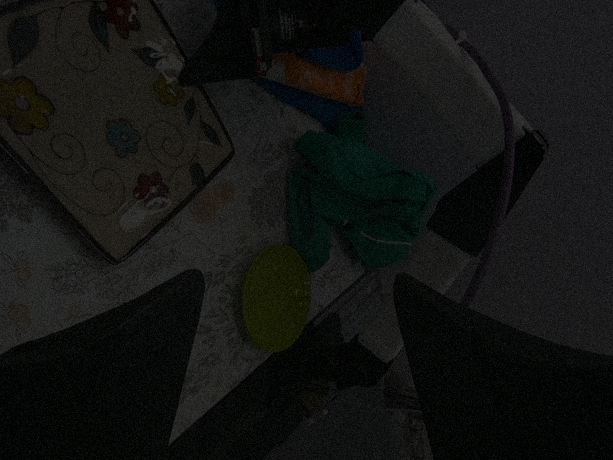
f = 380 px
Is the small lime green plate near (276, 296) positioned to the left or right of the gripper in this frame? Left
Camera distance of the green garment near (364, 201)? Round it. 0.57 meters
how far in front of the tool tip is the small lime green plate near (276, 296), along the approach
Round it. 0.20 meters
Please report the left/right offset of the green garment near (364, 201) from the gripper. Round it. Right by 0.10 meters
